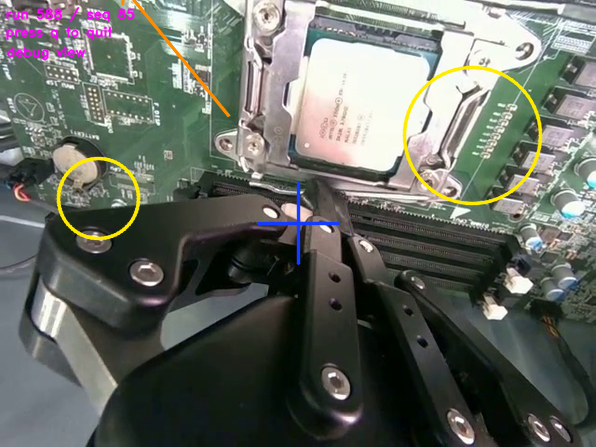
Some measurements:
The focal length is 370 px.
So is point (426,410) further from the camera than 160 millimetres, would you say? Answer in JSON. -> {"value": false}
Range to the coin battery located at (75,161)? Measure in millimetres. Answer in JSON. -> {"value_mm": 161}
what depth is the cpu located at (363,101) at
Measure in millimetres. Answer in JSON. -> {"value_mm": 127}
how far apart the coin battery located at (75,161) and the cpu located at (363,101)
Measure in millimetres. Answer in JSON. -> {"value_mm": 126}
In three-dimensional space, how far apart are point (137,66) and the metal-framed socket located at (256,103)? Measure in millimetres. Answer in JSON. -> {"value_mm": 48}
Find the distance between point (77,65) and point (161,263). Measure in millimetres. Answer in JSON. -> {"value_mm": 109}
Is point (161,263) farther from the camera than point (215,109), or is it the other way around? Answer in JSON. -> {"value": "point (215,109)"}
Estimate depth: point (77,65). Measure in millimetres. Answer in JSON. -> {"value_mm": 140}
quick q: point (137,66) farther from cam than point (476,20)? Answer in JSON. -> {"value": true}
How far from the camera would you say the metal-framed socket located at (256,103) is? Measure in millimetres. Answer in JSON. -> {"value_mm": 135}
